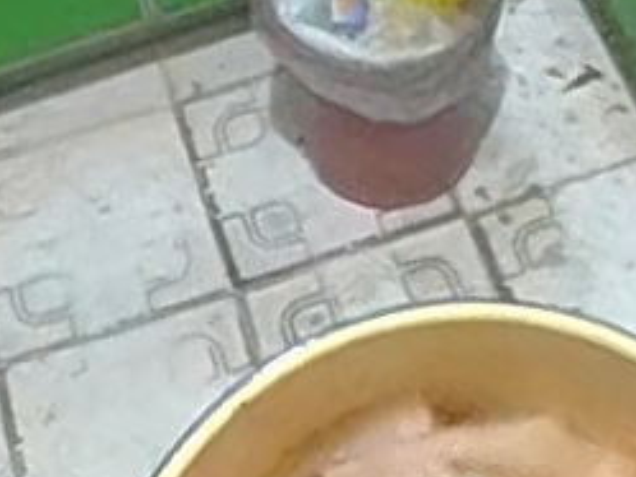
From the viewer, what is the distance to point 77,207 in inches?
58.76

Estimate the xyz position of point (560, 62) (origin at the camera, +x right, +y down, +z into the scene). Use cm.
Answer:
(25.0, -18.2, 149.7)

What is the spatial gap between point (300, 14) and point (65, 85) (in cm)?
34.8

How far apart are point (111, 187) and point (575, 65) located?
49.3cm

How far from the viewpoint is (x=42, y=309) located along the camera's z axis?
56.18 inches

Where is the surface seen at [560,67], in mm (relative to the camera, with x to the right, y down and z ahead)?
(250, -176, 1496)

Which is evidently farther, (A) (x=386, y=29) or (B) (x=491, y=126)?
(B) (x=491, y=126)

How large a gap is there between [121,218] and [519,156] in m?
0.405

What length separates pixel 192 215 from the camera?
146.2 centimetres

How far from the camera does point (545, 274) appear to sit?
4.639ft

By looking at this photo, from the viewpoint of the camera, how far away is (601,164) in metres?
1.475

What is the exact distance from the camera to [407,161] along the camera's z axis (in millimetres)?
1481

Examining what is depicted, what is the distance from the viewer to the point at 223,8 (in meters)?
1.541

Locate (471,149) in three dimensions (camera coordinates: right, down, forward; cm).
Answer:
(15.5, -9.1, 147.8)

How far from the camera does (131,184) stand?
4.905 ft

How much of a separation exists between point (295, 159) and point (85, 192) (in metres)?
0.216

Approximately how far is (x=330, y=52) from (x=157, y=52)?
1.198ft

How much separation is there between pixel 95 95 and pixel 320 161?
250 mm

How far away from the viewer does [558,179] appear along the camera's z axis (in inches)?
57.94
